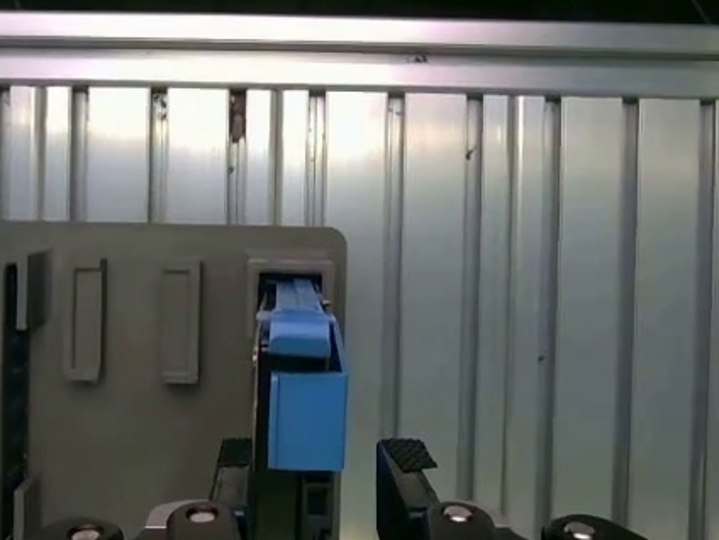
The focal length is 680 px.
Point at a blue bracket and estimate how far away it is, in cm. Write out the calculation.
Position in the image: (306, 430)
Edge pixels: (270, 378), (346, 373)
Size in the image = sqrt((346 - 270)^2 + (378 - 373)^2) = 76 px
Real size: about 2.1 cm
Depth = focal length * real size / size in the image = 680 * 2.1 / 76 = 18.8 cm
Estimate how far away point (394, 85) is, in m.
0.340
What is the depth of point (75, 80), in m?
0.340
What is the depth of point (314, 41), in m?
0.339
